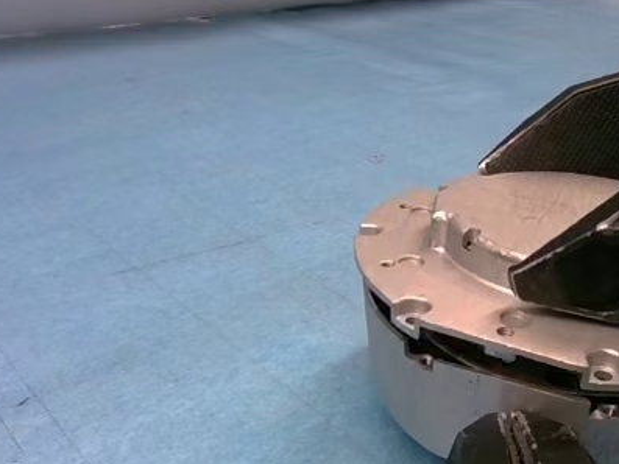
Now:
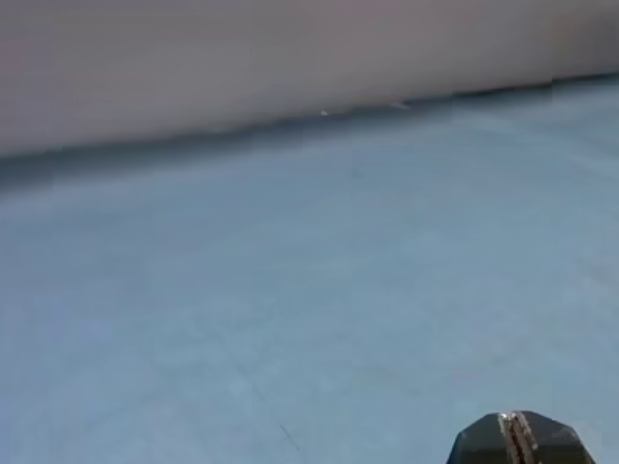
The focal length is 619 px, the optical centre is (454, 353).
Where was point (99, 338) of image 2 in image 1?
out of view
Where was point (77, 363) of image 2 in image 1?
out of view
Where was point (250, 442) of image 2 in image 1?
out of view
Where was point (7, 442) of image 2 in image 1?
out of view
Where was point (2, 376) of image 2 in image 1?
out of view
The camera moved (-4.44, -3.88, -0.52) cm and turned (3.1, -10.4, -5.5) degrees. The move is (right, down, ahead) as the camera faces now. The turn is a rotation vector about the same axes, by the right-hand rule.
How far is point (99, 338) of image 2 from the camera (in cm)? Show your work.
Same point in image 1: out of view, so can't triangulate
Depth ≈ 23.5 cm
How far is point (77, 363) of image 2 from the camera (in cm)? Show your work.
Same point in image 1: out of view, so can't triangulate
Depth ≈ 22.2 cm
